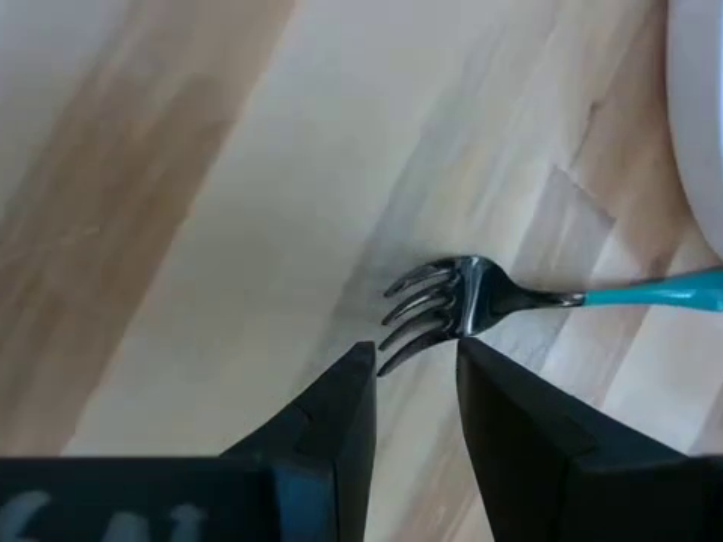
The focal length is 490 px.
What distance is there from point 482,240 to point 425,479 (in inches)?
3.13

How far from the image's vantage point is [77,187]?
0.10m

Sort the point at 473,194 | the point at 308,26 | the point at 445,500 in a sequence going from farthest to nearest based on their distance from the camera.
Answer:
the point at 445,500 > the point at 473,194 > the point at 308,26

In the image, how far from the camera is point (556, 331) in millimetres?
172

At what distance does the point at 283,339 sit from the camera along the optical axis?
0.407 feet

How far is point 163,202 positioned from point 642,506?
9.9 centimetres

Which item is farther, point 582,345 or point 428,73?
point 582,345

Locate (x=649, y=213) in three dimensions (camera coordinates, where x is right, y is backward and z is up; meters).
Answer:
(0.110, -0.183, 0.022)

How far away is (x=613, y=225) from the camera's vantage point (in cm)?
17.5

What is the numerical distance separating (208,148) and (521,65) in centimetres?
9.3

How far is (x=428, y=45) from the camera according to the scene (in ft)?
0.41

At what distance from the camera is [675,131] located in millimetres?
172

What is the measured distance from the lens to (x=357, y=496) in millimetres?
75

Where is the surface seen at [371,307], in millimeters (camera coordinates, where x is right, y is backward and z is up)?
(3, -134, -10)

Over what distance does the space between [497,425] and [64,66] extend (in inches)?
4.02

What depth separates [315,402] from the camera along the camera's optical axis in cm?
7.4

